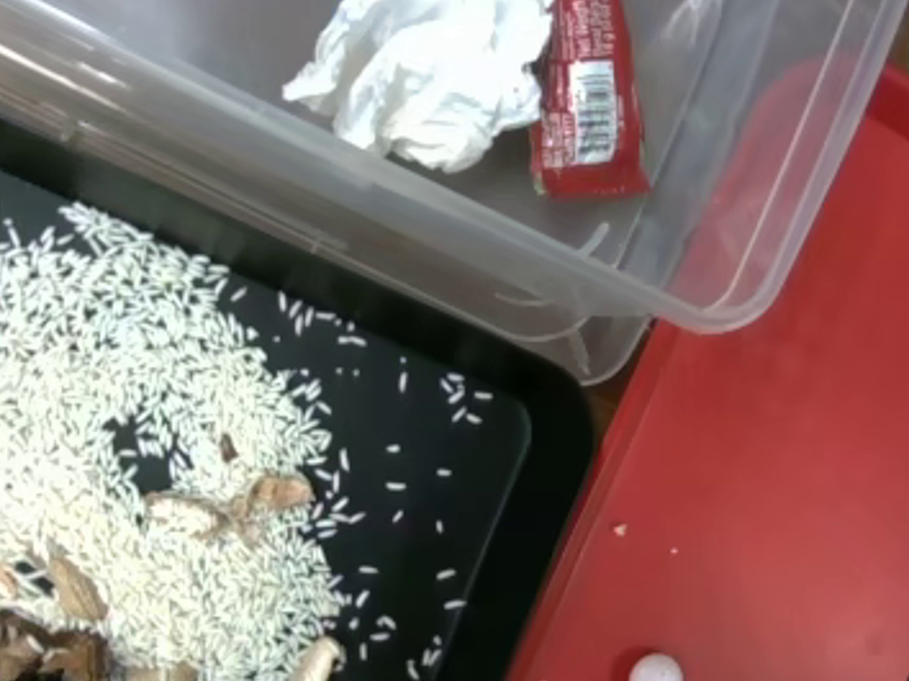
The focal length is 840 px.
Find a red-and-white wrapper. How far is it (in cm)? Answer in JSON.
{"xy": [589, 127], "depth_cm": 27.9}
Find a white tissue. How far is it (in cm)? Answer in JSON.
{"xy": [419, 75], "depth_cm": 26.0}
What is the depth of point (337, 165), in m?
0.192
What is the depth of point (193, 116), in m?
0.253
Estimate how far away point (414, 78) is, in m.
0.261
